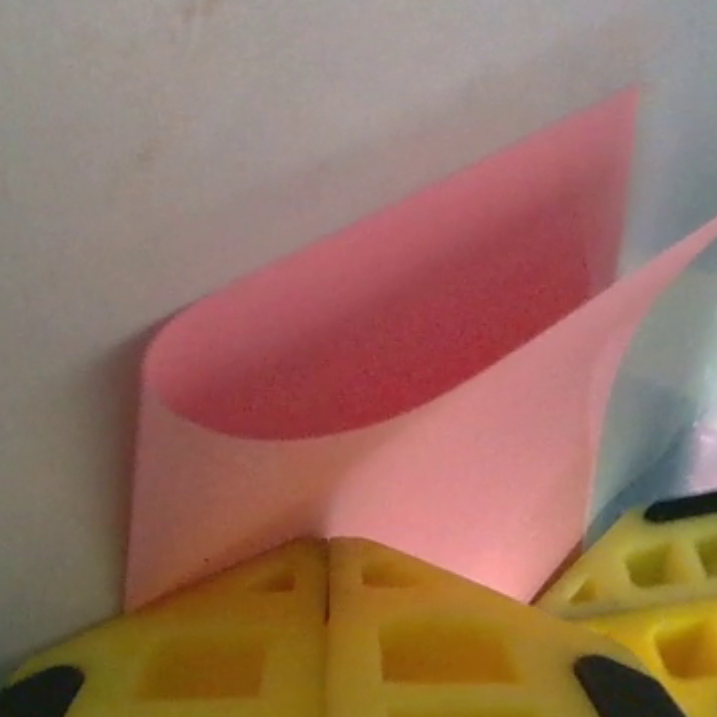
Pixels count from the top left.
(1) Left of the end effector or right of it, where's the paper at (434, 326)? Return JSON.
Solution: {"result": "right"}
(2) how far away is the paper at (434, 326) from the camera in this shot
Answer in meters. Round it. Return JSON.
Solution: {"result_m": 0.10}
